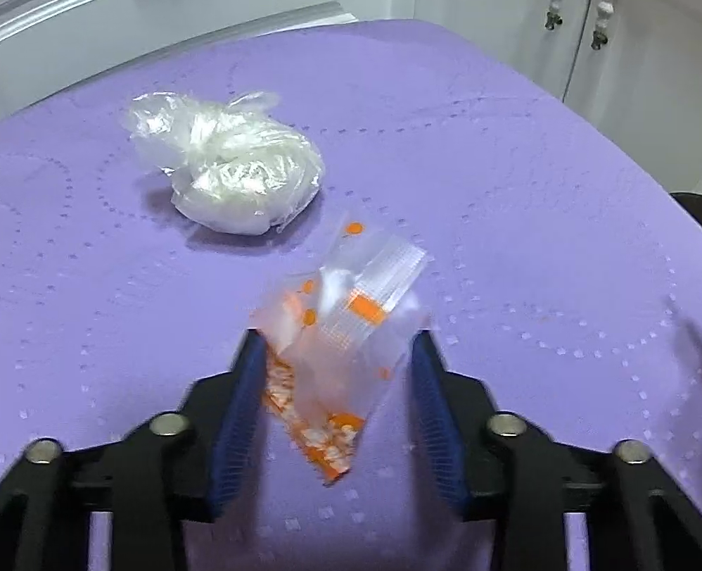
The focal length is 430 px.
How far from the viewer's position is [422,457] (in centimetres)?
12.0

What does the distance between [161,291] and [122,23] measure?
0.54 m

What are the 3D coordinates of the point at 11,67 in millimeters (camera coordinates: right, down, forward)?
(-472, -284, 404)

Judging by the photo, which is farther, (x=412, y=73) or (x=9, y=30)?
(x=9, y=30)

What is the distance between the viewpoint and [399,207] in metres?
0.18

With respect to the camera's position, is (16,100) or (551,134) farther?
(16,100)

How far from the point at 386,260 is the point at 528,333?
58 mm

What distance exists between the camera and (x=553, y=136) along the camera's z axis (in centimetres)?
21.5

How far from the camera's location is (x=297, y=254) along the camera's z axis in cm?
16.4

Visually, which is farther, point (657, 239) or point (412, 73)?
point (412, 73)

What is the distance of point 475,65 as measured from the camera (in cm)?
26.7

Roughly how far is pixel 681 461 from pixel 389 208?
154mm

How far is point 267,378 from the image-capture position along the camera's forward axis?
4.94 inches

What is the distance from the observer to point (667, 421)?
119 mm

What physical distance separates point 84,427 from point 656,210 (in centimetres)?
26.8

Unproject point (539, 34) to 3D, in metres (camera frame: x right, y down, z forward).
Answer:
(0.279, -0.357, 0.511)

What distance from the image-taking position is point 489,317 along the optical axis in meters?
0.15

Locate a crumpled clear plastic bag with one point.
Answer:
(234, 176)
